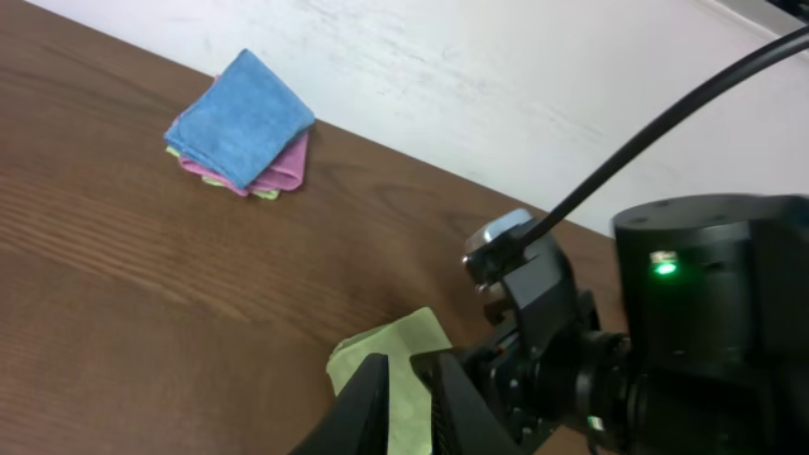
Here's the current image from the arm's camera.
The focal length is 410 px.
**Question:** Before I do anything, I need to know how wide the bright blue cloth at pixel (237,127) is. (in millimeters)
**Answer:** 136 mm

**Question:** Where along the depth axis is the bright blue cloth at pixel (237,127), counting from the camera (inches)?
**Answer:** 18.5 in

